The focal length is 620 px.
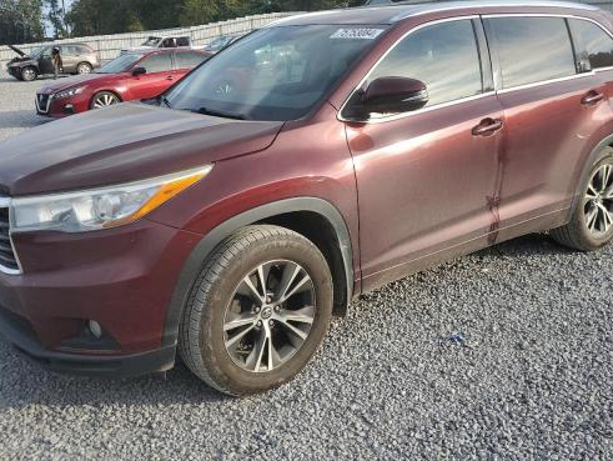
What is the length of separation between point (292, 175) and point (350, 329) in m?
1.12

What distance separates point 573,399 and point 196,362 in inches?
68.1

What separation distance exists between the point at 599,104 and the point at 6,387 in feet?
13.3

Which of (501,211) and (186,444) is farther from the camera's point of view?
(501,211)

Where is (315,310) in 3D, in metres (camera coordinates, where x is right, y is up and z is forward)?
(0.04, -0.39, 3.08)

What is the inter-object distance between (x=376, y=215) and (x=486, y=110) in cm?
103

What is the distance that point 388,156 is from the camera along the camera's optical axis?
10.5 ft

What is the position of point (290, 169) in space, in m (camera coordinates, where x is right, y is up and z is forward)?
(-0.08, 0.29, 2.89)

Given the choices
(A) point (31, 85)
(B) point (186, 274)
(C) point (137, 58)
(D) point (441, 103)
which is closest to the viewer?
(B) point (186, 274)

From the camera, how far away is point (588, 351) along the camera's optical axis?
327cm

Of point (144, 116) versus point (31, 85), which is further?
point (31, 85)

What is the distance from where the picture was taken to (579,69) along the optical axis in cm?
429

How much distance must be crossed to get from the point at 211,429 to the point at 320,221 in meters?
1.08

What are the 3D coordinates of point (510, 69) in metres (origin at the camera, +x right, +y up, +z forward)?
(1.28, 1.01, 3.86)

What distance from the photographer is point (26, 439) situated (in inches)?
108

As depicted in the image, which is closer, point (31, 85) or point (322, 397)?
point (322, 397)

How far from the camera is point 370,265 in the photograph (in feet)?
10.7

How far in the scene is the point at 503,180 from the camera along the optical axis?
376cm

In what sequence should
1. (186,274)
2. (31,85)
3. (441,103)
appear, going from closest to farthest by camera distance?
1. (186,274)
2. (441,103)
3. (31,85)

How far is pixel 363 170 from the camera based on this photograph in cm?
312

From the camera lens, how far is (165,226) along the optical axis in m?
2.59

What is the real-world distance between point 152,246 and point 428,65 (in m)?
1.94

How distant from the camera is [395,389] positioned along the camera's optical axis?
118 inches
